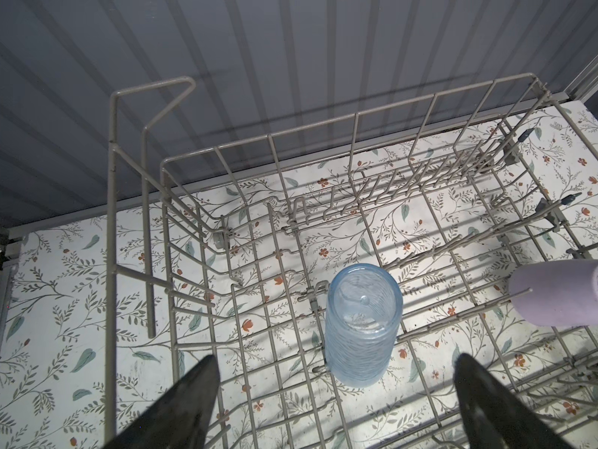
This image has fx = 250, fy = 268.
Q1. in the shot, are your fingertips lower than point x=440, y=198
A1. yes

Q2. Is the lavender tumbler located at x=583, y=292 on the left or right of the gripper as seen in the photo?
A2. right

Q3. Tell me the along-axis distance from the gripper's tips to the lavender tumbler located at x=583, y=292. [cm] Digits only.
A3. 13.9

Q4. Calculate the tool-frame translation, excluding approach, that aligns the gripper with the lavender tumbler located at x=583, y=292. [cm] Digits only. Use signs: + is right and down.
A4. (25.7, 8.8)

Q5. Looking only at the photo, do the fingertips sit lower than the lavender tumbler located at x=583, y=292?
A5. yes

